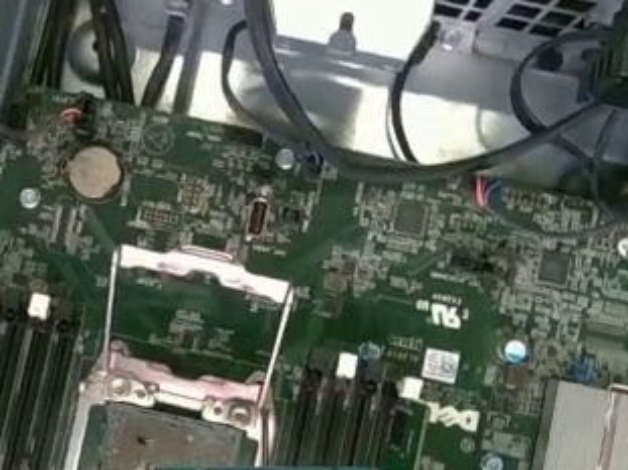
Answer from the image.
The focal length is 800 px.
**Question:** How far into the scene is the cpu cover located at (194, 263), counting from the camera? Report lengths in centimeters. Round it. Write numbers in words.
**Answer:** thirty-one centimetres

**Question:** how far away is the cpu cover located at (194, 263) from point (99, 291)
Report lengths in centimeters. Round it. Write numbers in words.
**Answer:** four centimetres

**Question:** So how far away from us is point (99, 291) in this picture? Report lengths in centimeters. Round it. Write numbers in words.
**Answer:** thirty centimetres

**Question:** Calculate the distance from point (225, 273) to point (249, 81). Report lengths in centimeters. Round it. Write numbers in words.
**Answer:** eight centimetres

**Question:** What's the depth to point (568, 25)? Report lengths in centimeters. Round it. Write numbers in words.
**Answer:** thirty-two centimetres

